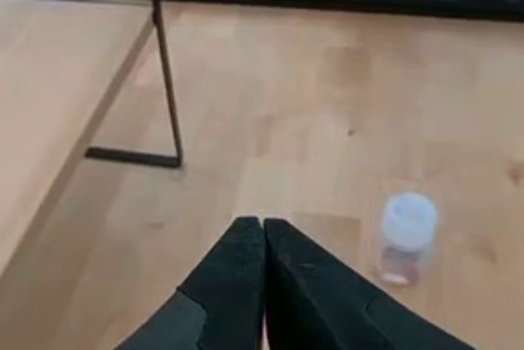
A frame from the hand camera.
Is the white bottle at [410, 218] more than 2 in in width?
no
